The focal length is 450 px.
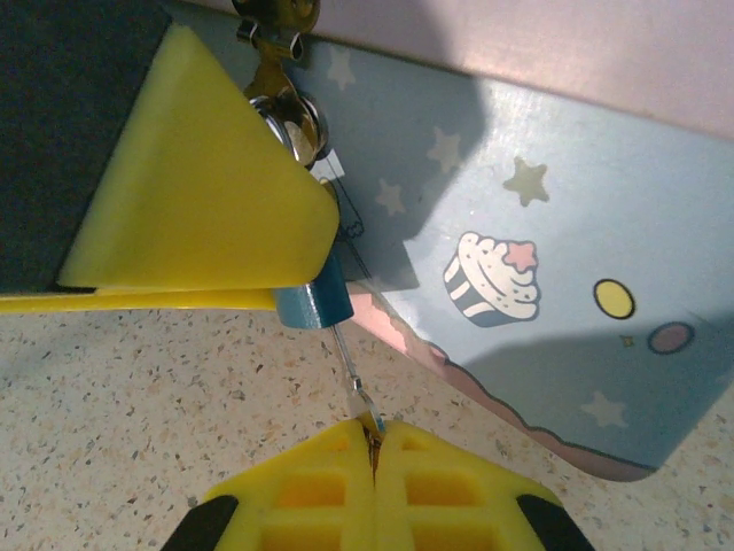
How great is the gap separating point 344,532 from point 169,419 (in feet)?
0.429

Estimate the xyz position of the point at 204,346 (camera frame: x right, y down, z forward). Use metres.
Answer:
(-0.065, 0.026, 0.179)

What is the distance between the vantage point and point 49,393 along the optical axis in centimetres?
18.4

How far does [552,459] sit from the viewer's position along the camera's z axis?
0.426 ft

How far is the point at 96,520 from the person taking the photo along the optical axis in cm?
15.1

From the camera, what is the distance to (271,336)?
0.174m

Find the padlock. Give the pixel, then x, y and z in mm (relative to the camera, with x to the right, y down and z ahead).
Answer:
(289,121), at (-16, -32, 90)

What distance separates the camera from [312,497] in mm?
74

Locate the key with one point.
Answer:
(312, 301)

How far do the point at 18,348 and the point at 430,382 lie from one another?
7.36 inches

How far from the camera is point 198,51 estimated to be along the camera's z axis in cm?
5.6

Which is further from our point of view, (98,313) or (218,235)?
(98,313)

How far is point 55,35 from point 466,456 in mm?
80

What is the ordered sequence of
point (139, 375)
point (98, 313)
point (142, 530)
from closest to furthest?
point (142, 530), point (139, 375), point (98, 313)

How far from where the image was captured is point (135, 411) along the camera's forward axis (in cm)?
17.0

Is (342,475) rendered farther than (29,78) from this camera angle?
Yes

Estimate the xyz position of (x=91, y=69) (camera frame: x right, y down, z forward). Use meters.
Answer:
(-0.031, -0.024, 0.050)

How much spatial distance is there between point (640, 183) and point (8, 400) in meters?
0.236

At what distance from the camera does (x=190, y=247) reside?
62 millimetres
